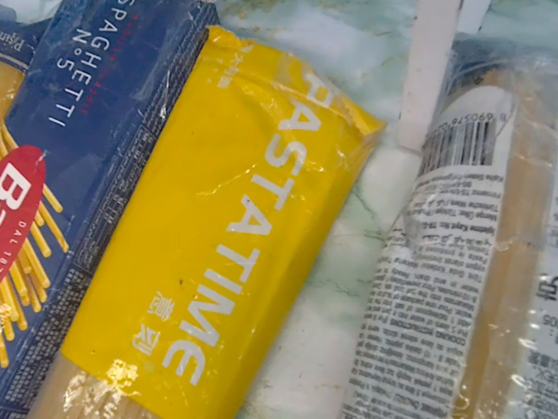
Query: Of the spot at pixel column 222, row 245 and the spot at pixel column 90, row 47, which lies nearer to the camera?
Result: the spot at pixel column 222, row 245
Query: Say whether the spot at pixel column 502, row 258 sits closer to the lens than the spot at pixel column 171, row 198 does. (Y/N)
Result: Y
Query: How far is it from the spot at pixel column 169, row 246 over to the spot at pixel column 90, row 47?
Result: about 9.8 cm
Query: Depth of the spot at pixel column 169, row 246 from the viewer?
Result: about 19.5 cm
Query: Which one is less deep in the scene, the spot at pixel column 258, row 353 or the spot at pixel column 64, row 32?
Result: the spot at pixel column 258, row 353
